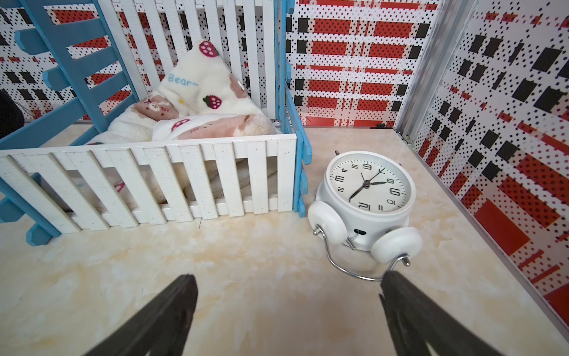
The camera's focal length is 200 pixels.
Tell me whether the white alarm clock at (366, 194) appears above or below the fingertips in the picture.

above

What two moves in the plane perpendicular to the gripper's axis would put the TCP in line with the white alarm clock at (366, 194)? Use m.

right by 0.091, down by 0.033

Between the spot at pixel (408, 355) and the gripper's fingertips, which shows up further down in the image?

the spot at pixel (408, 355)

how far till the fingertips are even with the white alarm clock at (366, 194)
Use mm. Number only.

135

